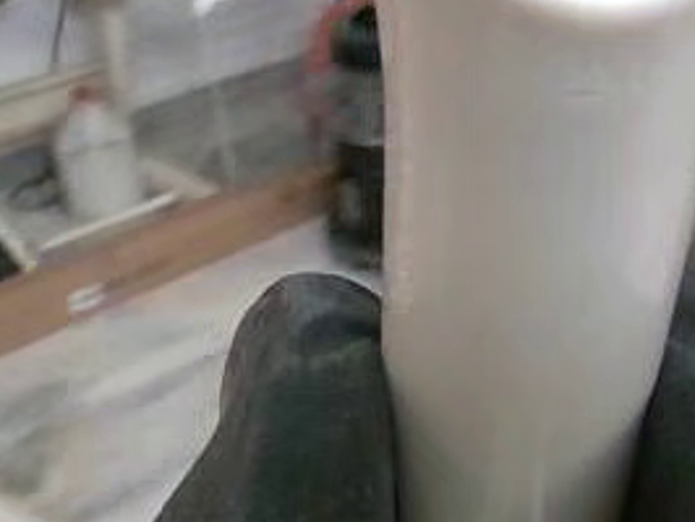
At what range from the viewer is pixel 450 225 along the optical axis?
0.222ft

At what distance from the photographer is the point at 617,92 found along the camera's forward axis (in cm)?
6.1

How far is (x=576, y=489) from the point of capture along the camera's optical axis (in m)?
0.078

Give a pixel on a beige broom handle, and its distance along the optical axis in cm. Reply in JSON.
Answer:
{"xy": [557, 168], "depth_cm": 6.3}

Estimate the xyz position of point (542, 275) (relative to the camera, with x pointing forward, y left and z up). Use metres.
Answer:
(0.067, -0.012, -0.001)

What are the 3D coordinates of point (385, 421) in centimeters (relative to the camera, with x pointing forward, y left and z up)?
(7.5, -0.3, -1.1)

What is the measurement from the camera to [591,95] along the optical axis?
0.199ft

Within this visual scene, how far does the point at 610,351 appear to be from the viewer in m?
0.071

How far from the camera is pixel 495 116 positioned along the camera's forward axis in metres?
0.062

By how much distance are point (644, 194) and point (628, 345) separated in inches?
0.46

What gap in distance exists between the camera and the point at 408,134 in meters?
0.067

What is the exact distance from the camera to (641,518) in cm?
8.1
